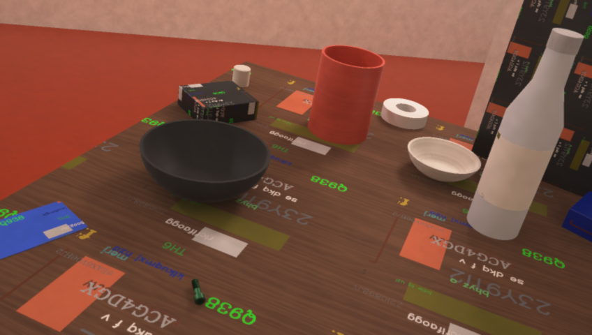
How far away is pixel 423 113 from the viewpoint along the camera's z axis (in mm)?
905

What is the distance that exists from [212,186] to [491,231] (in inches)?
12.43

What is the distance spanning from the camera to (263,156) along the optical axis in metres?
0.67

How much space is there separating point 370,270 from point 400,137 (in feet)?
1.06

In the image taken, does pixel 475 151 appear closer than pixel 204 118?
No

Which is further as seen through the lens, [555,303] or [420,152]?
[420,152]

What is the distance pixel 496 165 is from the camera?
63.8 centimetres

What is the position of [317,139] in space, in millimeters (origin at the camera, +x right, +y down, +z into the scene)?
(30, -39, 813)

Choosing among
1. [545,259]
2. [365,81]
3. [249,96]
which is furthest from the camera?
[249,96]

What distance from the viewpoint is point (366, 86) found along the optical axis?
2.539 ft

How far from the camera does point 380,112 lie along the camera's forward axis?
0.93 m

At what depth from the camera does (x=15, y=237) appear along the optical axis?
537 millimetres

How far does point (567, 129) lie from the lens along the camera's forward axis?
0.77 meters

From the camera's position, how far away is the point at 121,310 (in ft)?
1.58

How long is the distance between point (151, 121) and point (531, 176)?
1.540 ft

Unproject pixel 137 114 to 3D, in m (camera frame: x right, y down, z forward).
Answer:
(-0.761, -0.256, 2.837)

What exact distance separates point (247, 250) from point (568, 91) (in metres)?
0.47
